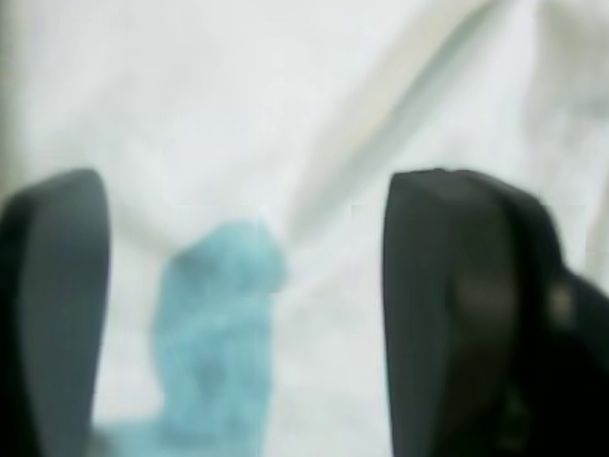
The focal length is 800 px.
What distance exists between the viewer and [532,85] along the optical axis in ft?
0.730

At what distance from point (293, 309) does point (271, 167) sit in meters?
0.037

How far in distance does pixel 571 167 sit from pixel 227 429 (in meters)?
0.122

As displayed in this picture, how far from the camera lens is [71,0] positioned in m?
0.175

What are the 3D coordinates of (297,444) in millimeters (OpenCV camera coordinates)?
(-2, 58, 211)

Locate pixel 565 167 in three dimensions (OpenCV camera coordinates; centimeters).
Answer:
(7.4, -1.7, 23.1)

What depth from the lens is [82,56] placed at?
177mm

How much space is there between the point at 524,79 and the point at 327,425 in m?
0.108

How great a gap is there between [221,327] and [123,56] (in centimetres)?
6.9

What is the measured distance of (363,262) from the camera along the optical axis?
0.693ft

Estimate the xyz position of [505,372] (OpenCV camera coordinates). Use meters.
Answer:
(0.022, 0.016, 0.087)

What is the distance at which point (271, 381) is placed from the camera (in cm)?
20.6

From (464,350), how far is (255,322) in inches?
4.70

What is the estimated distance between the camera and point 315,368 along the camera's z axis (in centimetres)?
21.0

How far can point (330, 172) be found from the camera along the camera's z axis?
0.207 meters

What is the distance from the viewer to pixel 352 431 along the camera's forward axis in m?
0.216

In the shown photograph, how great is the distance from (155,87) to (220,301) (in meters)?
0.054

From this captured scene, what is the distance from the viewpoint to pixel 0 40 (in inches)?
6.81
